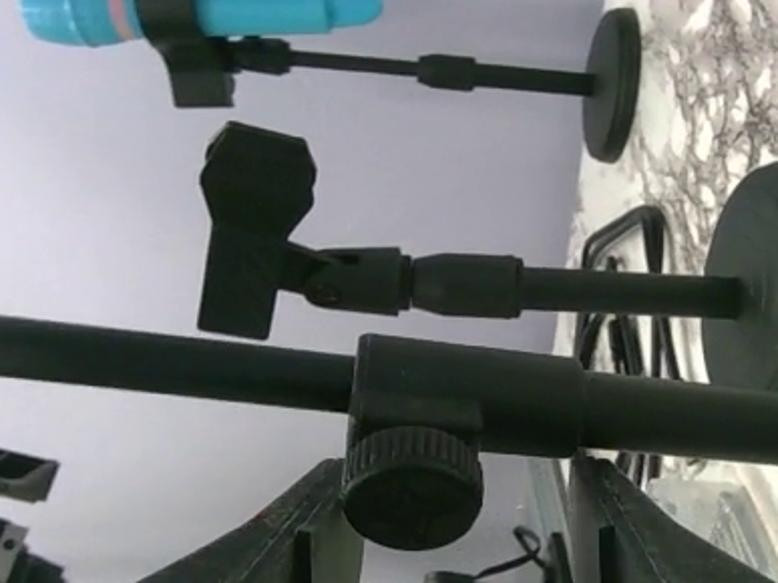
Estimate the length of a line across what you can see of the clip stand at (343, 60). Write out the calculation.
Actual span ≈ 32.9 cm
Opposite edges: (151, 44), (638, 87)
Span in the image = √((638 - 151)² + (87 - 44)²) = 489 px
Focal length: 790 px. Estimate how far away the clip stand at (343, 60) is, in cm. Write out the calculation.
Distance from the camera = focal length · actual span / span in the image = 790 · 32.9 / 489 = 53.2 cm
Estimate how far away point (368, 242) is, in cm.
77.8
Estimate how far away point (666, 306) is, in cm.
31.1
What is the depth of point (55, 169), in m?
0.72
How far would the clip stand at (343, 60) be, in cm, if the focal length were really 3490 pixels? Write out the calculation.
Distance from the camera = focal length · actual span / span in the image = 3490 · 32.9 / 489 = 234.8 cm
